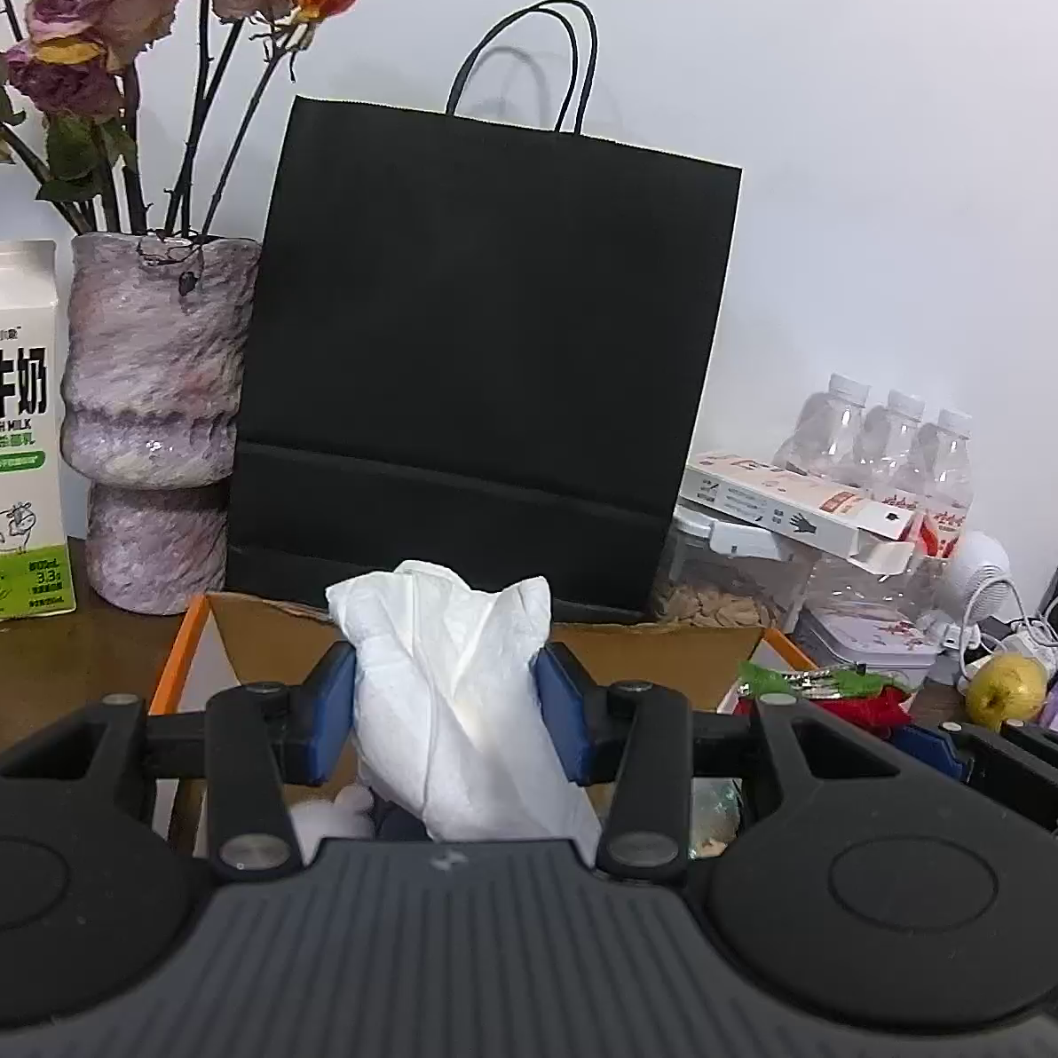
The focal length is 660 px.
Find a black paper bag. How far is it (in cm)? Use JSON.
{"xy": [481, 348], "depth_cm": 34.8}
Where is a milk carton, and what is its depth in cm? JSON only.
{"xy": [4, 438], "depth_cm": 32.1}
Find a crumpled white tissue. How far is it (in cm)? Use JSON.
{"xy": [454, 702], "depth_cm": 13.5}
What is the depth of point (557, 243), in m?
0.329
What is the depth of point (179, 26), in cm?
37.1
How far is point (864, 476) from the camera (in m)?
0.453
